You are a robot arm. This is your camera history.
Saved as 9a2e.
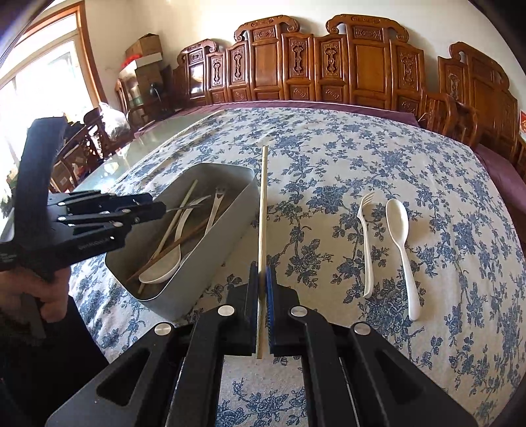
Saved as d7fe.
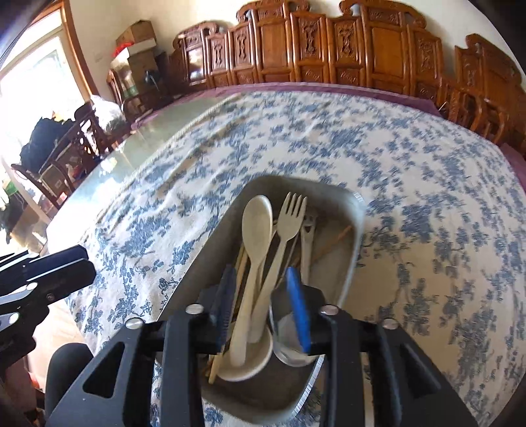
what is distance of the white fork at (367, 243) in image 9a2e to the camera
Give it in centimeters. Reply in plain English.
The distance between the camera and the white fork at (367, 243) in image 9a2e comes out to 20.7 cm.
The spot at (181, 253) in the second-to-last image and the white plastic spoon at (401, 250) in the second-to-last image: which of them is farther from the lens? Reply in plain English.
In terms of distance to the camera, between the spot at (181, 253) in the second-to-last image and the white plastic spoon at (401, 250) in the second-to-last image the larger belongs to the spot at (181, 253) in the second-to-last image.
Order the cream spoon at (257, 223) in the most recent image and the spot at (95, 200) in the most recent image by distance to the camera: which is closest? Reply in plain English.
Looking at the cream spoon at (257, 223) in the most recent image and the spot at (95, 200) in the most recent image, what sits nearer the lens is the cream spoon at (257, 223) in the most recent image.
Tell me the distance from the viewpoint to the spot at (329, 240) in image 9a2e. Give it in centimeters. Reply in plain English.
The estimated depth of the spot at (329, 240) in image 9a2e from the camera is 22.8 cm.
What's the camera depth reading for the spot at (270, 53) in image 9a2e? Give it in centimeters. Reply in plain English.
The camera is separated from the spot at (270, 53) in image 9a2e by 104.9 cm.
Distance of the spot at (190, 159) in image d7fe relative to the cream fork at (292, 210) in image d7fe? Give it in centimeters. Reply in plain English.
The distance of the cream fork at (292, 210) in image d7fe from the spot at (190, 159) in image d7fe is about 27.1 cm.
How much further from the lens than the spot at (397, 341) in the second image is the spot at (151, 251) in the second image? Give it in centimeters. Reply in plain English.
Measured from the camera, the spot at (151, 251) in the second image sits behind the spot at (397, 341) in the second image by 20.1 cm.
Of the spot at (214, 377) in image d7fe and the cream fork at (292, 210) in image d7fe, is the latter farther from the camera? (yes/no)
yes
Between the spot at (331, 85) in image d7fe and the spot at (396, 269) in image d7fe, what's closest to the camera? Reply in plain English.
The spot at (331, 85) in image d7fe and the spot at (396, 269) in image d7fe differ in depth, and the closer of them is the spot at (396, 269) in image d7fe.
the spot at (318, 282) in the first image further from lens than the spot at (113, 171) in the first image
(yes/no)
no
